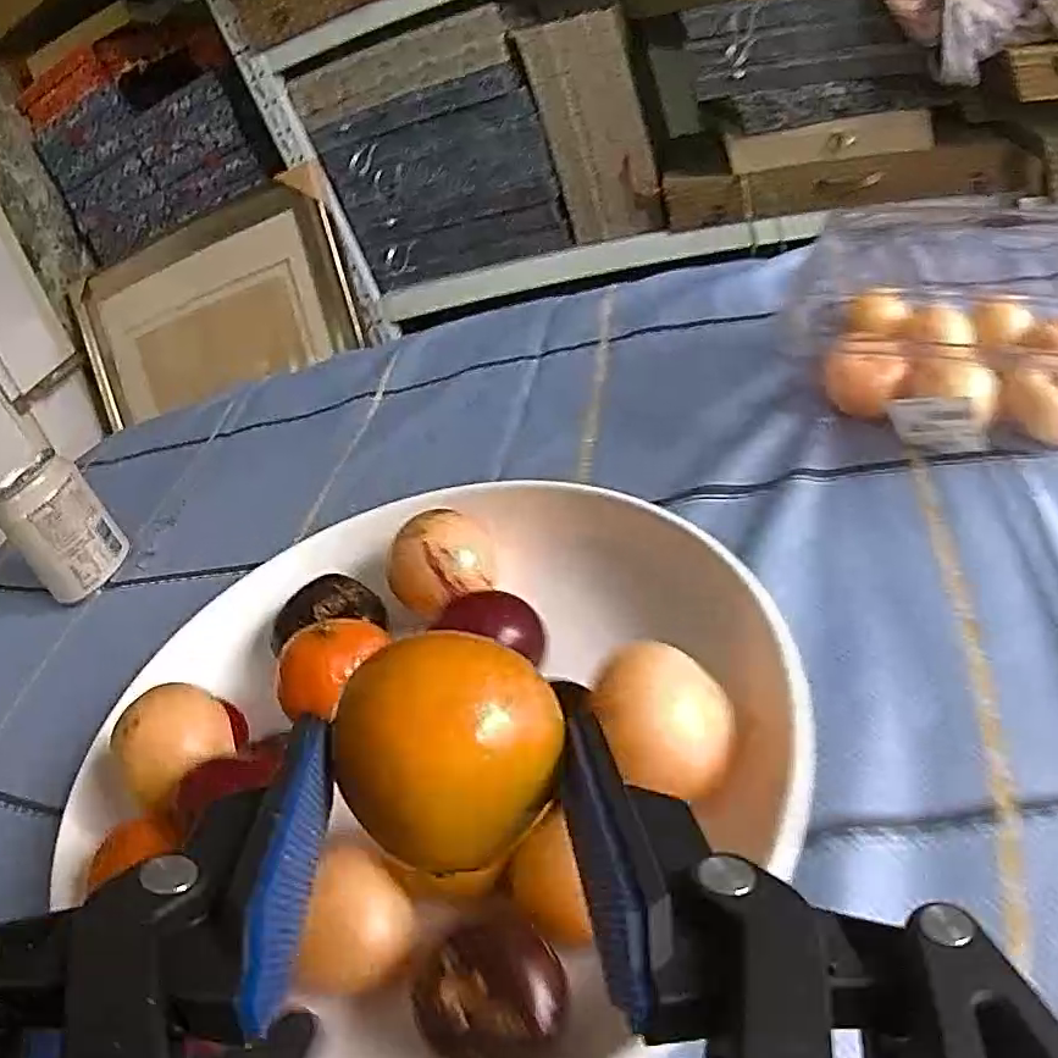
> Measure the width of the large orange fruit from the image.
3.7 cm
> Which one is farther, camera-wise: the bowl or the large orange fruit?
The bowl
